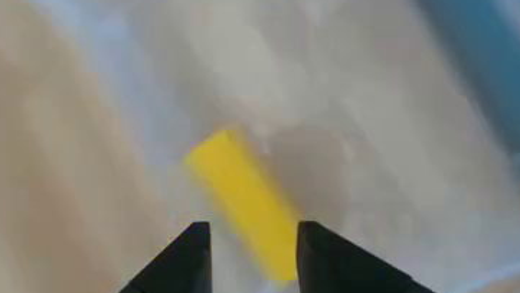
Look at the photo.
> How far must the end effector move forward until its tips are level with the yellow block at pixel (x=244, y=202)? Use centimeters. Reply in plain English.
The forward offset of the yellow block at pixel (x=244, y=202) from the gripper's fingertips along the gripper's axis is 9.0 cm.
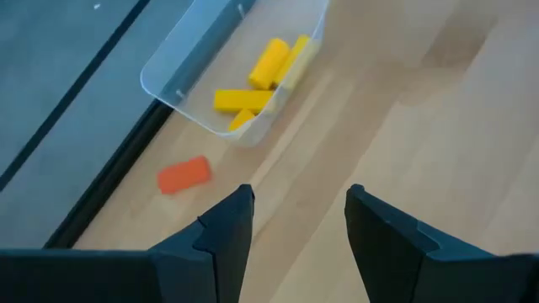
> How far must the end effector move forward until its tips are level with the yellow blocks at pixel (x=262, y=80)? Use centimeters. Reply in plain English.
The forward offset of the yellow blocks at pixel (x=262, y=80) from the gripper's fingertips along the gripper's axis is 24.3 cm.
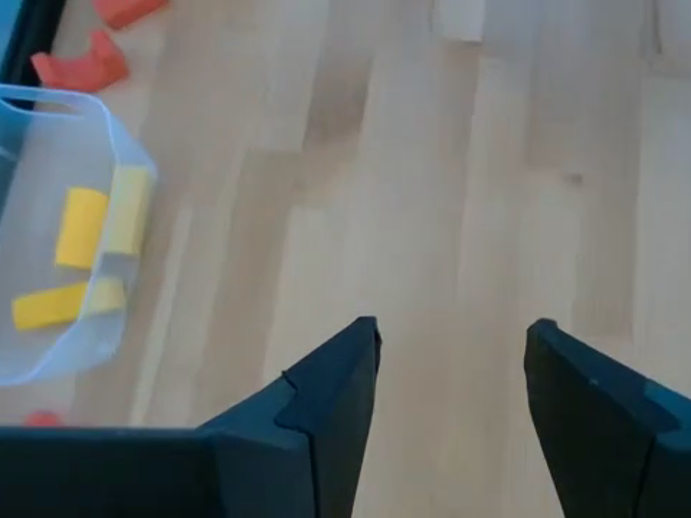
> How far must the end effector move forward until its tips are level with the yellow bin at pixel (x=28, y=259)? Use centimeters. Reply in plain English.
The forward offset of the yellow bin at pixel (x=28, y=259) from the gripper's fingertips along the gripper's axis is 26.1 cm.
